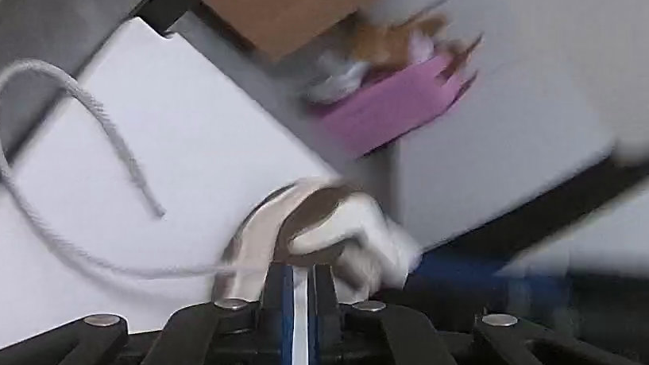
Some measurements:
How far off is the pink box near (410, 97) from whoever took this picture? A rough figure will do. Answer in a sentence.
In this image, the depth of the pink box near (410, 97) is roughly 46 in.
